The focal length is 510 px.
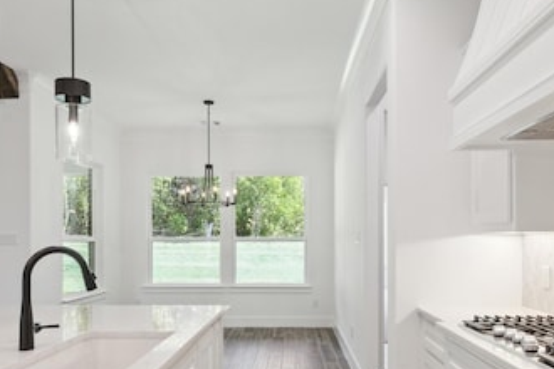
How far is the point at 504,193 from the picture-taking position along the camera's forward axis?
2548 mm

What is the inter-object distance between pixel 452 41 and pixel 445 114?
1.45ft

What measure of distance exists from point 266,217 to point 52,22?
4105 millimetres

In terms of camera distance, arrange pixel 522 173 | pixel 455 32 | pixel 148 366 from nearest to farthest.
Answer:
1. pixel 148 366
2. pixel 522 173
3. pixel 455 32

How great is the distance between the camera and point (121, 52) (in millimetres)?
4633

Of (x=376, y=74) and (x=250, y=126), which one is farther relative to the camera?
(x=250, y=126)

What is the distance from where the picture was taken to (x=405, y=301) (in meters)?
2.94

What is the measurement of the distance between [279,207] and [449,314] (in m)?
4.97

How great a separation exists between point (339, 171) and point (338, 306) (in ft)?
5.71

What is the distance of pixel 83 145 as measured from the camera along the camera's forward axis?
2.47 m

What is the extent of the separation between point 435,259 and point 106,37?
121 inches

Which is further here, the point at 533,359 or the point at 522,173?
the point at 522,173

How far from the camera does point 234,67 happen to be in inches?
196

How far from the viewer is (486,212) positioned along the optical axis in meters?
2.74

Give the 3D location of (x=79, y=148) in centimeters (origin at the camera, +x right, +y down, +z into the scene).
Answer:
(-92, -16, 246)

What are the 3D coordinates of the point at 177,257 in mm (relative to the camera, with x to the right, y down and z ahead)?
(-1450, 1087, 7503)

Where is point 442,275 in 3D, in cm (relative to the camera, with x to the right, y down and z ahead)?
(98, 54, 296)

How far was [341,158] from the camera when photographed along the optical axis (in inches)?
248

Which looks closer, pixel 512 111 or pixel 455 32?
pixel 512 111

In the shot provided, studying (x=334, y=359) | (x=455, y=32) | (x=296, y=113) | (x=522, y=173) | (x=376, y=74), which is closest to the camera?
(x=522, y=173)

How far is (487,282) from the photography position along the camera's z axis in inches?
116

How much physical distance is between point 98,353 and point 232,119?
514cm

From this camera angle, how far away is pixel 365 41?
416 cm
